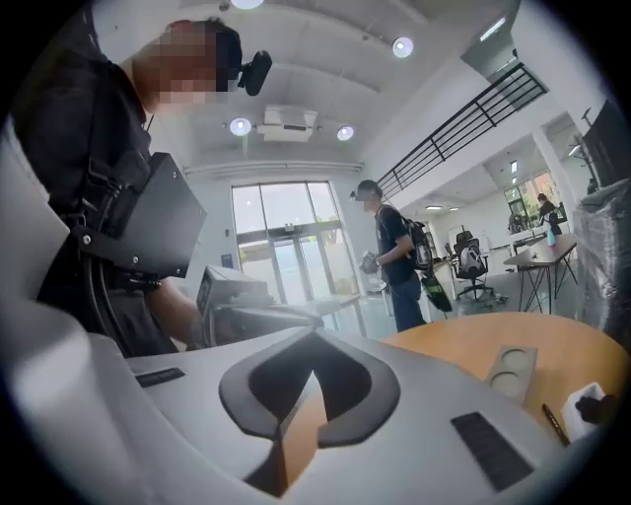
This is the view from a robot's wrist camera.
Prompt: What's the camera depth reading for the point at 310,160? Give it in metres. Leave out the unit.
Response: 6.08

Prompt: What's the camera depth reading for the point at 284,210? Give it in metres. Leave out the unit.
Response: 6.21

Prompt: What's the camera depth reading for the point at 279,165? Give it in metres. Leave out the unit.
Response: 5.65

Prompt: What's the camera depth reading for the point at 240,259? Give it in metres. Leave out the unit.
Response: 5.14

